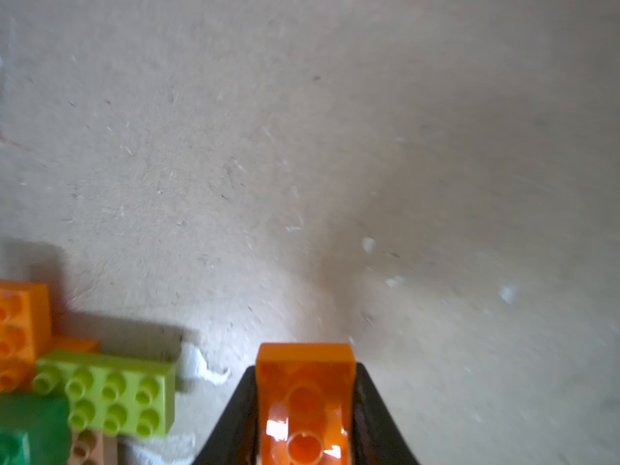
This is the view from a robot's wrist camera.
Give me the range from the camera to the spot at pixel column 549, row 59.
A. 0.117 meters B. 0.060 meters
A

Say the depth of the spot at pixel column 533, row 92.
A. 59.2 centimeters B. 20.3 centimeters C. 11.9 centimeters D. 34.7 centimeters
C

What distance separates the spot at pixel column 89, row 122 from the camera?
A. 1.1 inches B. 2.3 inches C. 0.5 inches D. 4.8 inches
D

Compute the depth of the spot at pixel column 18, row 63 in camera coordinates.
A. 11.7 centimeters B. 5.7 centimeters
A

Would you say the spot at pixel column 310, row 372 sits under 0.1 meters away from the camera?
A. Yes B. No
A

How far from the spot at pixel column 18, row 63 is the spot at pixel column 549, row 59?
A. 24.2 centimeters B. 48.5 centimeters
A

